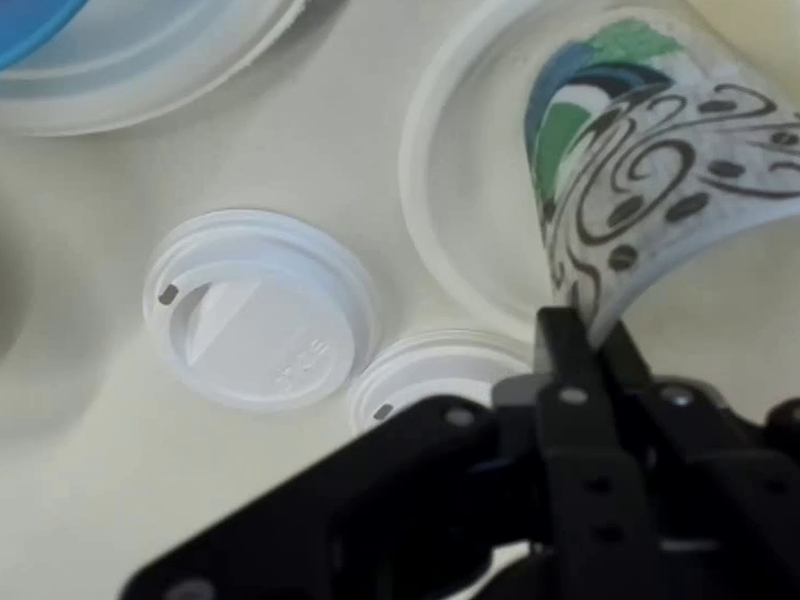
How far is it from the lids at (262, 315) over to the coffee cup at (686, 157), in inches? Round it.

7 inches

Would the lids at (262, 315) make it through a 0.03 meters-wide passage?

no

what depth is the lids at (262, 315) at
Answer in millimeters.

297 millimeters

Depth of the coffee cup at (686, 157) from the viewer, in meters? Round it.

0.16 meters

